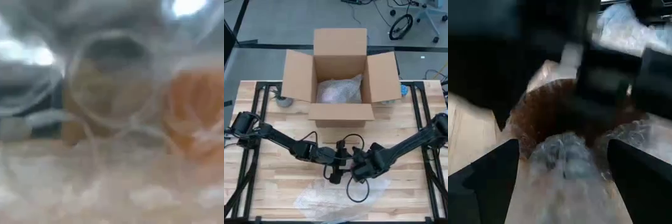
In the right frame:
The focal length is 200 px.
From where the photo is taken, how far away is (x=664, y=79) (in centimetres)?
9.8

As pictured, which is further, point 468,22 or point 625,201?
point 625,201

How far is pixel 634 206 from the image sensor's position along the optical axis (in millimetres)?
83

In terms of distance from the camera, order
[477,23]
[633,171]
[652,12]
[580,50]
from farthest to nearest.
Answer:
[652,12] > [580,50] > [633,171] > [477,23]

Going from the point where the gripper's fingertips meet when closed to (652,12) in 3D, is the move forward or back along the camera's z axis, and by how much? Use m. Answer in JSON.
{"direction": "forward", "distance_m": 0.363}

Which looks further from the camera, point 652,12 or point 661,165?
point 652,12

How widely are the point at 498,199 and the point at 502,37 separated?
57 millimetres

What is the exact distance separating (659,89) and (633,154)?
3.5 cm

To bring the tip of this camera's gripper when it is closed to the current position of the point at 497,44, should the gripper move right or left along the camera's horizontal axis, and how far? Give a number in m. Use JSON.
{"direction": "left", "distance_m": 0.024}

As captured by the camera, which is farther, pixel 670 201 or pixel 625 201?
pixel 625 201

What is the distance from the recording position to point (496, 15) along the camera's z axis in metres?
0.06

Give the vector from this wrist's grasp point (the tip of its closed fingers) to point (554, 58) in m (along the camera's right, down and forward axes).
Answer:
(-0.006, -0.042, -0.029)

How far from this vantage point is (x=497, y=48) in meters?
0.07

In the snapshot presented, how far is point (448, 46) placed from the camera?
0.07 metres

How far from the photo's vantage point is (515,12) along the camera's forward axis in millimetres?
63

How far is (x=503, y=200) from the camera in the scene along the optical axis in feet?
0.26

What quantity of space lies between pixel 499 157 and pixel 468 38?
45mm

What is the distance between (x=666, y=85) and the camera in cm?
9.8

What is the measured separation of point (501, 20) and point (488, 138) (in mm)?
189

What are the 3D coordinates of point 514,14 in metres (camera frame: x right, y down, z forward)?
(-0.015, -0.031, 0.063)

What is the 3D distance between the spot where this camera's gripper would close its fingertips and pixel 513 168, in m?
0.03

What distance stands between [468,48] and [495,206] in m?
0.06

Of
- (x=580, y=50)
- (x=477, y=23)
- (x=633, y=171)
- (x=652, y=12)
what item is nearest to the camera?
(x=477, y=23)

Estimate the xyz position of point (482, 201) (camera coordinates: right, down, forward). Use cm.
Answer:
(-2.3, 2.7, 5.8)

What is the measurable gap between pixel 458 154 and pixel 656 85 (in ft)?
0.67

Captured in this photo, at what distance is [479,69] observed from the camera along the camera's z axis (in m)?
0.07

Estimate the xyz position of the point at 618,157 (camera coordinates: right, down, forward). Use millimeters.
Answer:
(27, 21, 96)
